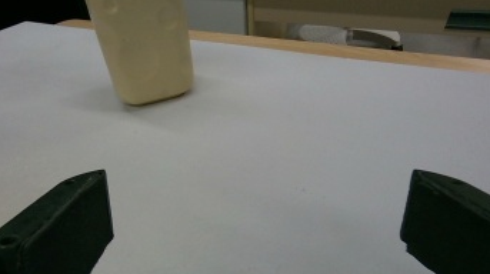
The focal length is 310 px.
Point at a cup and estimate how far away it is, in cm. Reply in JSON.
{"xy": [136, 14], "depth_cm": 26.0}
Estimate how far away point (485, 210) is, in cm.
6.8
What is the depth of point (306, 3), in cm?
131.7
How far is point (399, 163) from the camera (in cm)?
22.9
